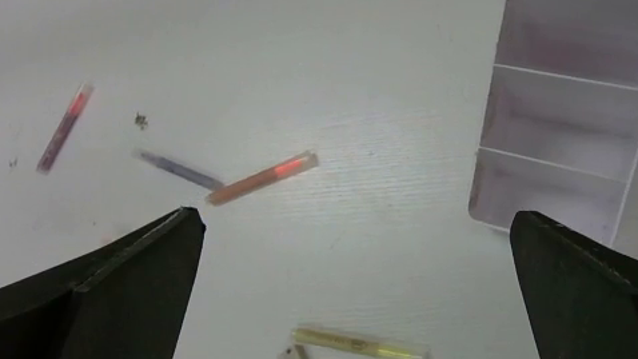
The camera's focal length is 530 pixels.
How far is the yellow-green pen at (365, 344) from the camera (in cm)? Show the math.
Physical span ≈ 12.1 cm
Endpoints: (292, 331), (429, 357)
Span in the image = √((429 − 292)² + (357 − 331)²) = 139 px
Depth = focal length × physical span / span in the image = 530 × 12.1 / 139 = 46.1 cm
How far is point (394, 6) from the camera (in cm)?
49.7
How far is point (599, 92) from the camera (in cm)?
32.2
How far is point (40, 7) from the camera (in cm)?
68.7
